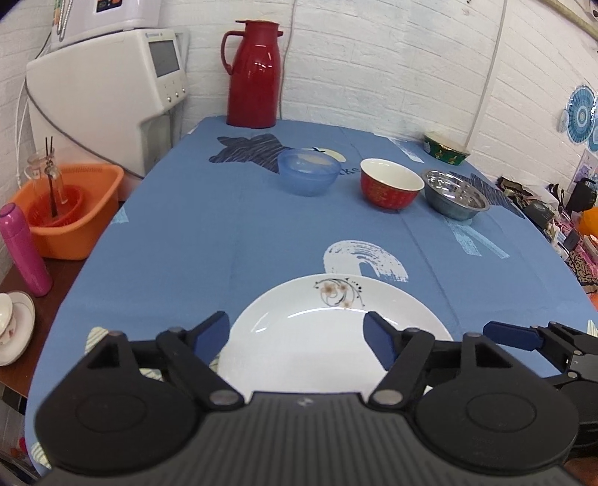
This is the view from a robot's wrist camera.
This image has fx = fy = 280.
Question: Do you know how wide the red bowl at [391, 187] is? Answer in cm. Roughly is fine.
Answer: 9 centimeters

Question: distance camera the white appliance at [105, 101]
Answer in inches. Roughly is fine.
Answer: 17 inches

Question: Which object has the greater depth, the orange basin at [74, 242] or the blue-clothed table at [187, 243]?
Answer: the orange basin

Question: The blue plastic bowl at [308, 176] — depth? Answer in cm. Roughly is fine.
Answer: 38 centimeters

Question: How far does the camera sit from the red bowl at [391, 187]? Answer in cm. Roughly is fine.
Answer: 38 centimeters

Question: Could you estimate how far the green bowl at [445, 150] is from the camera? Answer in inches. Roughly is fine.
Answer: 28 inches

